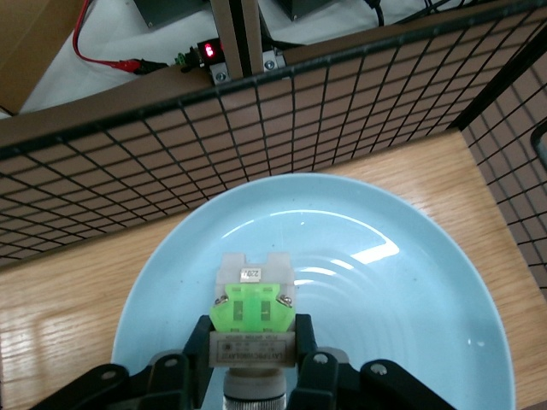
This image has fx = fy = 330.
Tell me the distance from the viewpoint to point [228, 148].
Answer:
About 15.2 centimetres
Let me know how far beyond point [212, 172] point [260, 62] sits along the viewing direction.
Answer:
About 18.2 centimetres
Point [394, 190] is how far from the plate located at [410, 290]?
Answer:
About 5.8 centimetres
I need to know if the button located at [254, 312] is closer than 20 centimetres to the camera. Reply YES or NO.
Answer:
YES
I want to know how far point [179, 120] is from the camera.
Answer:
About 15.0 centimetres
